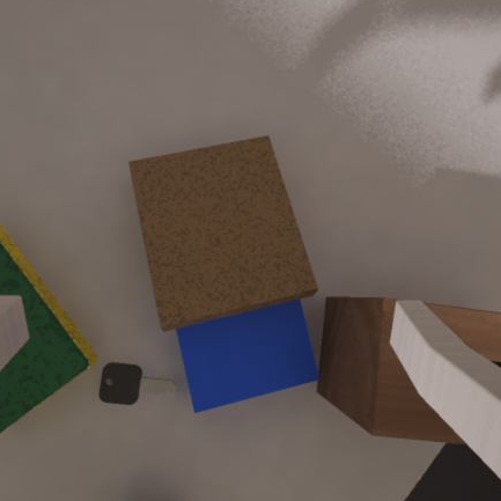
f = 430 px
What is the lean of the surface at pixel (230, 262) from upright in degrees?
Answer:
75
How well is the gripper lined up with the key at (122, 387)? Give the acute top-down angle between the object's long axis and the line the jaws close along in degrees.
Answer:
6
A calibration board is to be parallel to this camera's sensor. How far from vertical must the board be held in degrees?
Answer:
80
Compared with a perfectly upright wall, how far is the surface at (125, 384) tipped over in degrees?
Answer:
90
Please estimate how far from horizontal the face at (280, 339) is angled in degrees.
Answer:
0
